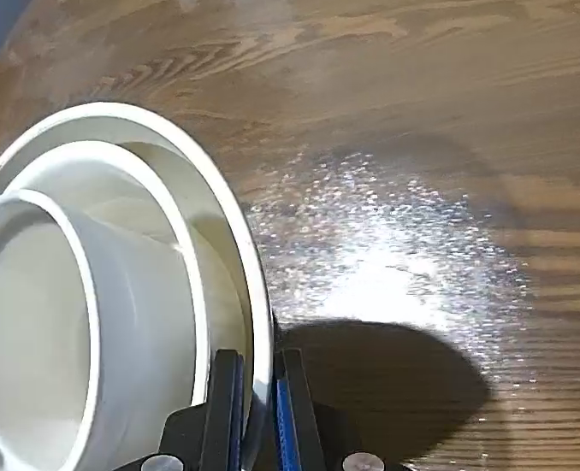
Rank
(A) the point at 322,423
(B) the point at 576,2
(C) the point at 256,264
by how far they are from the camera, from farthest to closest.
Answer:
(B) the point at 576,2, (C) the point at 256,264, (A) the point at 322,423

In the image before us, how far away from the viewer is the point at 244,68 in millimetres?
324

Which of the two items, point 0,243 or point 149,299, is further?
point 0,243

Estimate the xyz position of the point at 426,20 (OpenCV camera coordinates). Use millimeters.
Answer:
(78, -120, 272)

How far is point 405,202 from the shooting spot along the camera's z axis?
0.782ft

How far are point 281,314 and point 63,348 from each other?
0.377 ft

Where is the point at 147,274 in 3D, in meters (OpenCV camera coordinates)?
(-0.033, 0.009, 0.118)

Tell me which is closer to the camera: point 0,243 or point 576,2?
point 0,243

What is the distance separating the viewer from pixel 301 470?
3.07 inches

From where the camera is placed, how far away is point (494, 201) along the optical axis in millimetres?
218

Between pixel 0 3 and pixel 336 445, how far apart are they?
1485mm

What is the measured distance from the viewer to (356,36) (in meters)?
0.291

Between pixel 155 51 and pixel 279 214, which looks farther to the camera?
pixel 155 51

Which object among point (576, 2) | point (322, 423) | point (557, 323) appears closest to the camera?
point (322, 423)

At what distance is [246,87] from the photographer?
316 millimetres

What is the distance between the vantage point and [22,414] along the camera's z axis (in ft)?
0.472

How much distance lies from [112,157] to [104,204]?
17mm

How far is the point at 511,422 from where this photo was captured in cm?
18.2

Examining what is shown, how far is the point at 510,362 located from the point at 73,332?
0.527 ft

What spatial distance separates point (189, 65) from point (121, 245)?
267mm

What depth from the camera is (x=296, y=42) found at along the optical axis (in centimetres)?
31.2

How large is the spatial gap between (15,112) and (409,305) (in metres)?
0.439

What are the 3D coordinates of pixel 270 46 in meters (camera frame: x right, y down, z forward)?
(-0.011, -0.121, 0.321)
